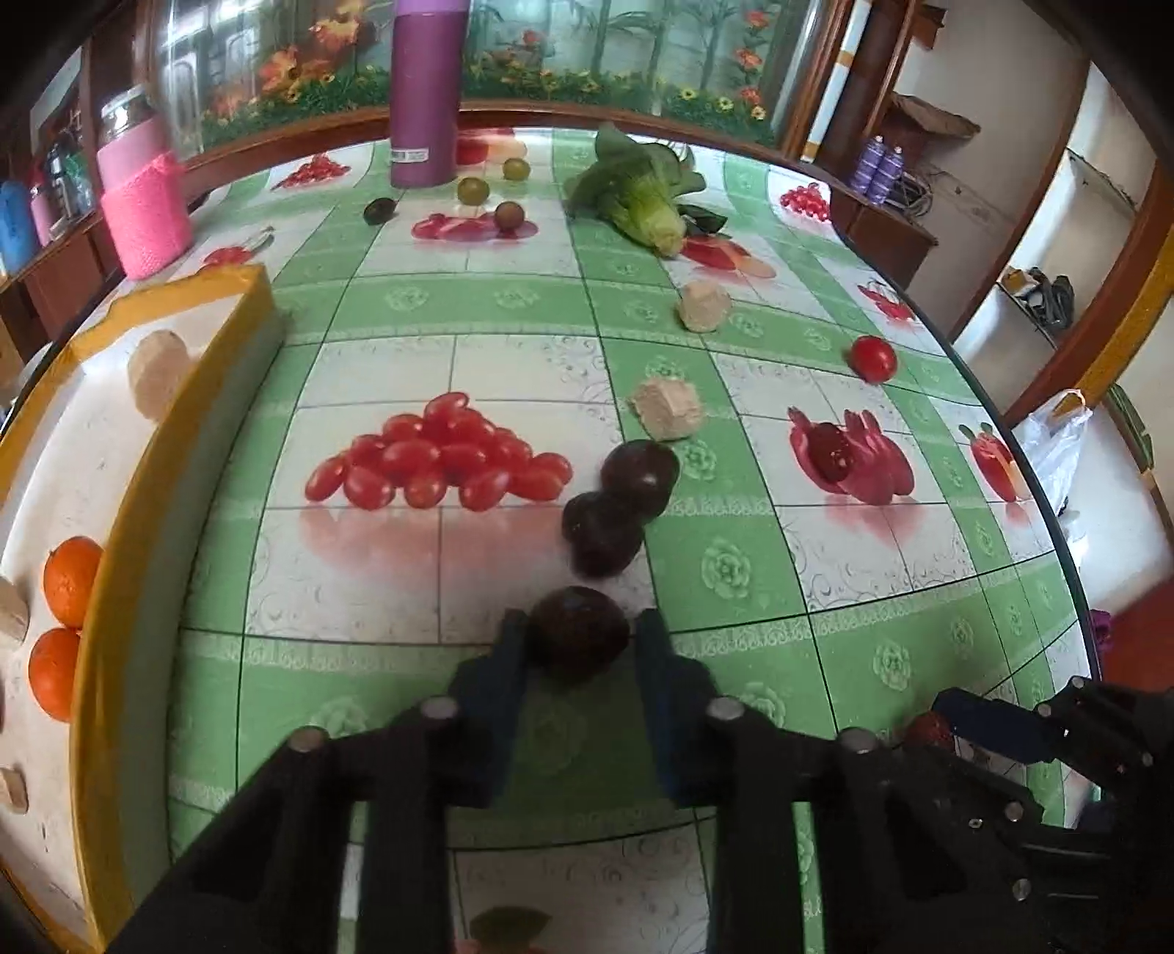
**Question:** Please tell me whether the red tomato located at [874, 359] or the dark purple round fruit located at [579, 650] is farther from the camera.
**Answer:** the red tomato

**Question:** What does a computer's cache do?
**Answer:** Keeps often-used data quickly accessible

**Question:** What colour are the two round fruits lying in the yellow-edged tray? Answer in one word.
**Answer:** Orange

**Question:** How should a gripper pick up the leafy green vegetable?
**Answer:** Grip it gently by the thick pale stem end so the leaves don't tear.

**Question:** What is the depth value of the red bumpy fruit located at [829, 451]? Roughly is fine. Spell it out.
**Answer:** eighteen centimetres

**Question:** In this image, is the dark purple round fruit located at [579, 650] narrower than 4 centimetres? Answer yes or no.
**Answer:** yes

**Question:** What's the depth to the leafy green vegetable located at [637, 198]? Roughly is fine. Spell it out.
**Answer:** twenty-six centimetres

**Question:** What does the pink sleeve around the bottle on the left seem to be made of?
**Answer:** Knitted or crocheted yarn

